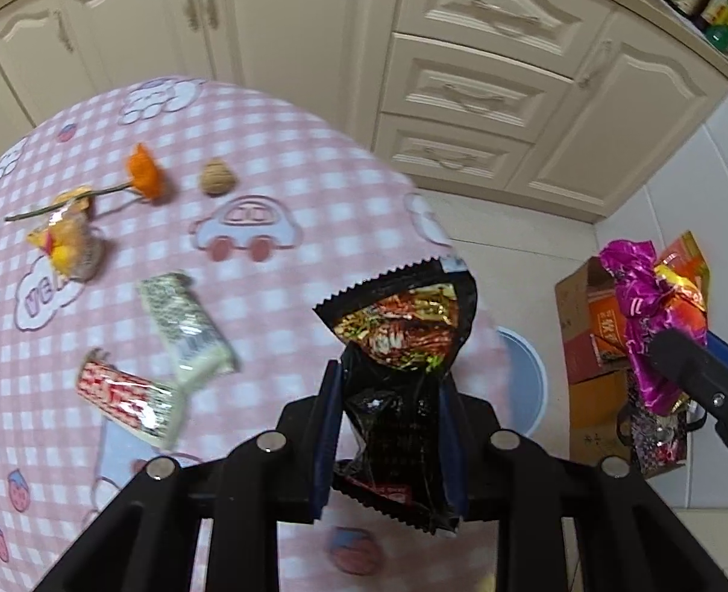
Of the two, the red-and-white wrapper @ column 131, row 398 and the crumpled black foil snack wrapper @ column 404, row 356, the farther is the red-and-white wrapper.
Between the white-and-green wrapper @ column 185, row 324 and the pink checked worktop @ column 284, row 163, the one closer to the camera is the white-and-green wrapper.
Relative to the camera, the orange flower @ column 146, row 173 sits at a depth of 194 mm.
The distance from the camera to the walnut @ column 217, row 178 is 214 mm.
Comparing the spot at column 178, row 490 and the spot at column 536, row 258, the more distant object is the spot at column 536, row 258.
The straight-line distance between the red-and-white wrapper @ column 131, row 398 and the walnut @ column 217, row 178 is 142 mm.
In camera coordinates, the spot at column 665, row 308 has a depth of 114 mm.
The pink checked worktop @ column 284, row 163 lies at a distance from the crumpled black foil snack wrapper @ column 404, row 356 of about 175 mm.
